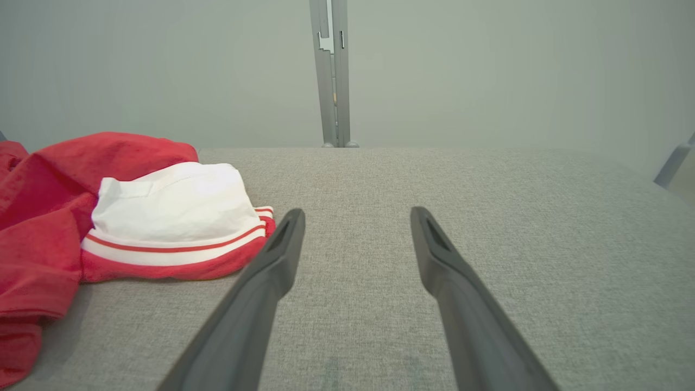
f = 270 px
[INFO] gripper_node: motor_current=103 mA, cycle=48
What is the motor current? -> 103 mA
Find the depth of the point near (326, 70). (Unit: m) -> 0.641 meters
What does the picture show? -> Two grey gripper fingers are over a grey fabric-like surface, with red and white cloth at the left and a metal post against a pale wall behind.
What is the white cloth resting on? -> The white cloth is resting on red fabric.
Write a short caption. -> A gripper reaches over a grey surface with red and white fabric on the left.
